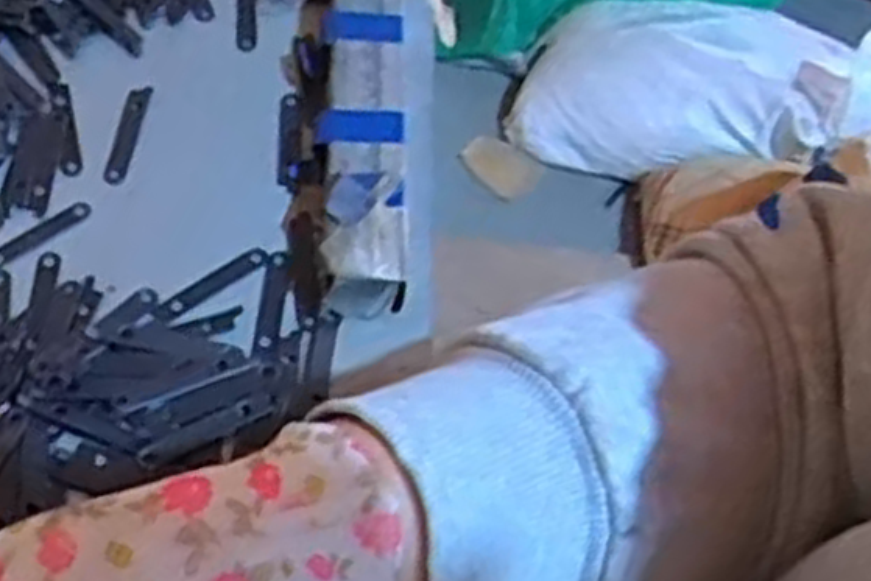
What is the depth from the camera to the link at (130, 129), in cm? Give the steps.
Edge pixels: (141, 87), (111, 185)
Physical span parallel to the image plane ≈ 4.0 cm
Apparent span = √((141 - 111)² + (185 - 87)²) = 102 px
Focal length ≈ 1180 px
Depth = focal length · physical span / apparent span = 1180 · 4.0 / 102 = 46.3 cm
